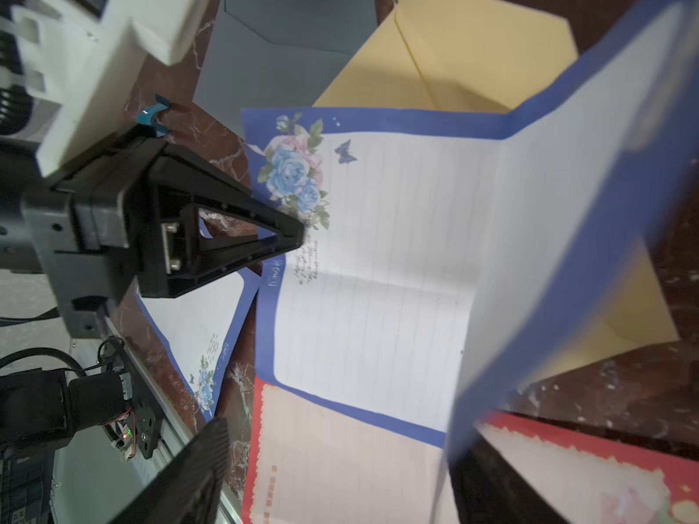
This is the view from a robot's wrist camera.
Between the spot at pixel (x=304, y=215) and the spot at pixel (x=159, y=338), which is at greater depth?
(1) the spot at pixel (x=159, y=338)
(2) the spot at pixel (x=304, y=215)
1
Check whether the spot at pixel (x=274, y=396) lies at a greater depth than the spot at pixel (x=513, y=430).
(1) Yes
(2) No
1
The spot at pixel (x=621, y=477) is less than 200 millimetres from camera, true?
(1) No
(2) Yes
2
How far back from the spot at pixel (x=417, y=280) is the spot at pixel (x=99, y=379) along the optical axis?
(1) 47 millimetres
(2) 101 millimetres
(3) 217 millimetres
3
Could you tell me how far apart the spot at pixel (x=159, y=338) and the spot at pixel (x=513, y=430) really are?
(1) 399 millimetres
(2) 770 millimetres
1
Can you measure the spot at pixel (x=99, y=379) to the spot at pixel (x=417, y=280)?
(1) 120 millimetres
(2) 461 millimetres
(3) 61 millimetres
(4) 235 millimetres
2
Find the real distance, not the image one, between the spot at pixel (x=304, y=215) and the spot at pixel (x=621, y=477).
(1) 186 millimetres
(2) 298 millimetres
1
